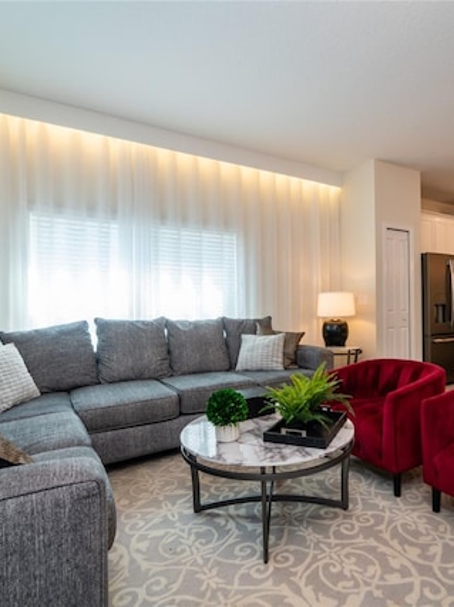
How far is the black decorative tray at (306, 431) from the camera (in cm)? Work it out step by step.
Edges: (267, 429), (341, 428)
Physical size ≈ 34.2 cm
Size in the image = √((341 - 267)² + (429 - 428)²) = 74 px
Focal length ≈ 370 px
Distance from the camera = focal length × physical size / size in the image = 370 × 34.2 / 74 = 171.0 cm
